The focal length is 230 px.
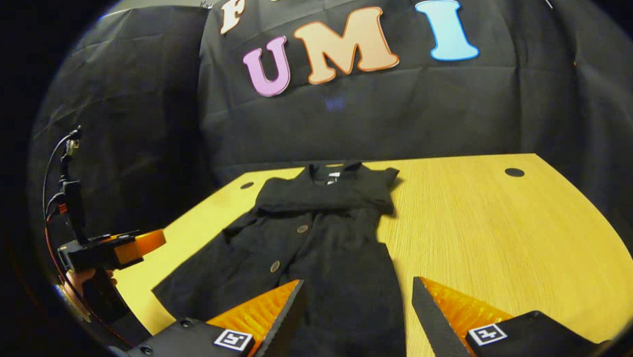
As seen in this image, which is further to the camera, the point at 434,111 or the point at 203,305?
the point at 434,111

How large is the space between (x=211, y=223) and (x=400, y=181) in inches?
18.38

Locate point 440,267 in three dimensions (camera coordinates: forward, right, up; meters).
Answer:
(0.224, 0.147, -0.119)

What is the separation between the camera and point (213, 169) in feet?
4.24

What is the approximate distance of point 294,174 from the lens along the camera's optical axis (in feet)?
2.50

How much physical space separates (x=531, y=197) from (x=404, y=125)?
0.50 meters

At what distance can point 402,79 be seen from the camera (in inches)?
25.57

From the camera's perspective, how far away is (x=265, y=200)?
476mm

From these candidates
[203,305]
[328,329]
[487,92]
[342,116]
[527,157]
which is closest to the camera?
[328,329]

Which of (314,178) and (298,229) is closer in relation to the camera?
(298,229)

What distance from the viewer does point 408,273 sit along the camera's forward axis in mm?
233

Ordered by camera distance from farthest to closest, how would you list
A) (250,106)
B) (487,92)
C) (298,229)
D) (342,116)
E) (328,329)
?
(250,106), (342,116), (487,92), (298,229), (328,329)

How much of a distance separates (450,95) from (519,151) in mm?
318

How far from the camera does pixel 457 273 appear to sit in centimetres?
20.4

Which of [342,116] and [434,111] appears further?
[342,116]

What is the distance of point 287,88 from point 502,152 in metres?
0.85

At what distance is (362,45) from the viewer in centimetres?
66.1

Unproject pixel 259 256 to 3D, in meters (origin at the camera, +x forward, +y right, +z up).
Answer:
(0.331, -0.093, -0.135)

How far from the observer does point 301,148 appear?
0.95 metres

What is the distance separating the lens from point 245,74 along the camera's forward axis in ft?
3.08

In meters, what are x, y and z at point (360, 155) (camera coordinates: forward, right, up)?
(0.838, 0.162, 0.101)

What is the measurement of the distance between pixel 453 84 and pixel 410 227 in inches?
22.43

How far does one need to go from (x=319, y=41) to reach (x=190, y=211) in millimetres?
810
